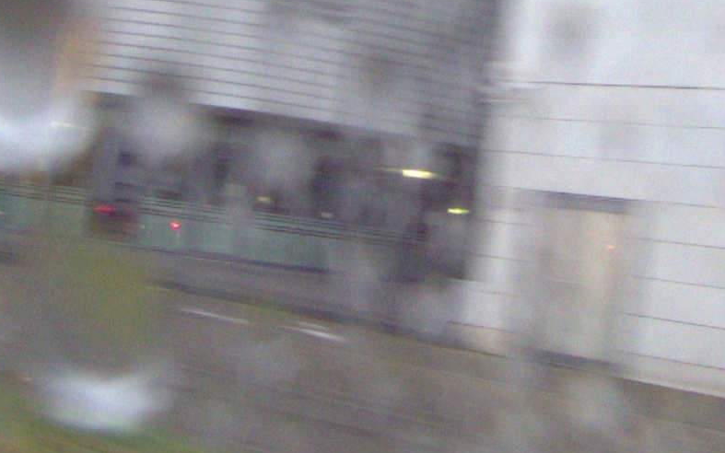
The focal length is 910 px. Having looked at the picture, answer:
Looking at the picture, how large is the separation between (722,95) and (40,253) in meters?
13.2

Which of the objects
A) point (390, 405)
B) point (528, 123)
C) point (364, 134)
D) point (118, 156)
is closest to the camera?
point (390, 405)

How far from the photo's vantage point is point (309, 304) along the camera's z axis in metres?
14.7

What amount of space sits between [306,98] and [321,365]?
37.2 ft

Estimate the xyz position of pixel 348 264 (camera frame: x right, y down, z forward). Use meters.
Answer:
(-0.32, 0.90, 21.83)

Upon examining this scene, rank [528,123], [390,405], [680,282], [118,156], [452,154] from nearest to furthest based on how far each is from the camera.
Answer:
[390,405] → [680,282] → [528,123] → [452,154] → [118,156]

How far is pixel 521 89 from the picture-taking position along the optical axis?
38.9 ft

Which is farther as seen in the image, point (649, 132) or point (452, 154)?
point (452, 154)

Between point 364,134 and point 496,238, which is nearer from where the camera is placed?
point 496,238

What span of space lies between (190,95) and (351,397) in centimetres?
1336

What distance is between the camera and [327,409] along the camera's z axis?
7.34 meters

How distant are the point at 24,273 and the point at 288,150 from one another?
796 centimetres

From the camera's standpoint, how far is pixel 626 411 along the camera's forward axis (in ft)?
29.4

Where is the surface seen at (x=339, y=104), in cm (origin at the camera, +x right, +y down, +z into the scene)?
(-49, -259, 2023)

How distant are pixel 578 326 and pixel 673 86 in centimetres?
313

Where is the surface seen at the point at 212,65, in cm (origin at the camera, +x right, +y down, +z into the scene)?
(-325, -336, 2006)

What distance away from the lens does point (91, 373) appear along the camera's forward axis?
776 centimetres

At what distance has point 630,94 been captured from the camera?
37.6 ft

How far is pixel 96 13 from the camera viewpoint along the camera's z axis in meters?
20.4

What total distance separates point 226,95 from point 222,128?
189 centimetres

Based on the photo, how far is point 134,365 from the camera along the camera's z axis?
834cm

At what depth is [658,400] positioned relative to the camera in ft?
33.2

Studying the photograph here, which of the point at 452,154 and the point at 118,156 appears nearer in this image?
the point at 452,154
